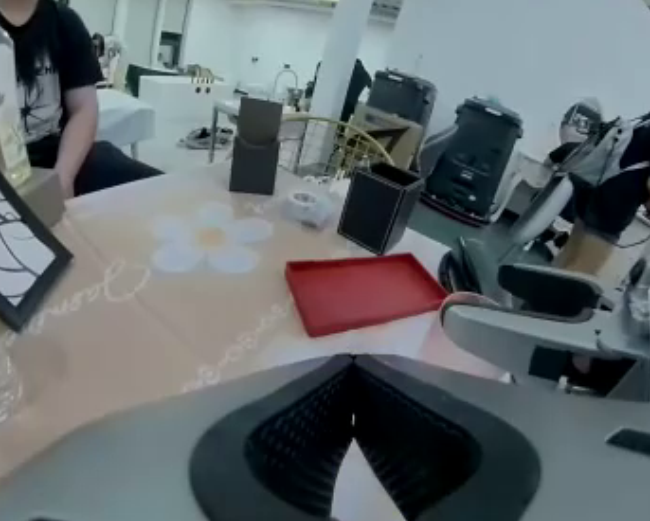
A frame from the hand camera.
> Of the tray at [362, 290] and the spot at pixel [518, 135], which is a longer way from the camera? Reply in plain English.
In terms of distance to the camera, between the tray at [362, 290] and the spot at pixel [518, 135] the larger belongs to the spot at pixel [518, 135].
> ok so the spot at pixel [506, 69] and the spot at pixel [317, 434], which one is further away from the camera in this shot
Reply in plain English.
Measured from the camera, the farther of the spot at pixel [506, 69] and the spot at pixel [317, 434] is the spot at pixel [506, 69].
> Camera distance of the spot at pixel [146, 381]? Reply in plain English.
The spot at pixel [146, 381] sits 213 mm from the camera.
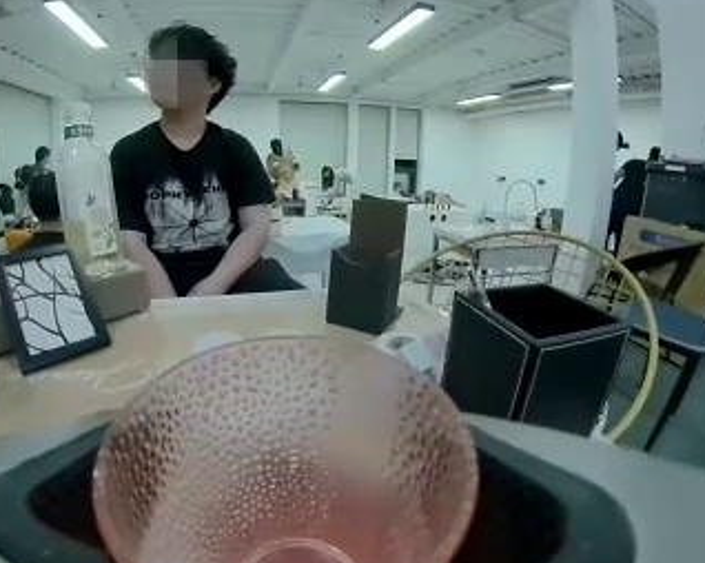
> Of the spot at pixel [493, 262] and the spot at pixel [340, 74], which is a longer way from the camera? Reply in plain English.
In terms of distance to the camera, between the spot at pixel [493, 262] and the spot at pixel [340, 74] the larger belongs to the spot at pixel [340, 74].
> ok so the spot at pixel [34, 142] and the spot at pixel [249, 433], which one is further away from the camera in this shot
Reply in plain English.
Measured from the camera, the farther of the spot at pixel [34, 142] and the spot at pixel [249, 433] is the spot at pixel [34, 142].
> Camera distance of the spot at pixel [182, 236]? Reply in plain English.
The spot at pixel [182, 236] sits 824 mm from the camera.
